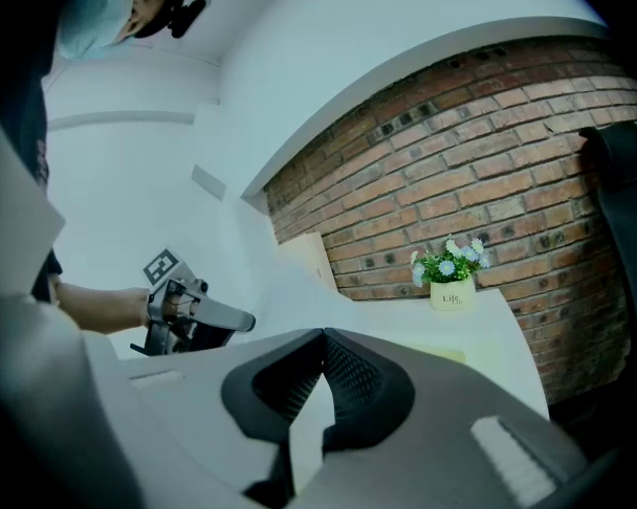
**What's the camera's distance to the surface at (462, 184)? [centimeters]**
31 cm

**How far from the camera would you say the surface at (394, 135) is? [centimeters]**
39 cm

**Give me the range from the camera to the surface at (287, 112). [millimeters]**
454 mm

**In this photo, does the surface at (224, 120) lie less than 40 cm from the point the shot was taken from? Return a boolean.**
False

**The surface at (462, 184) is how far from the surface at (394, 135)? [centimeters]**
25 cm

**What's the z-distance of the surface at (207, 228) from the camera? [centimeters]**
75 cm

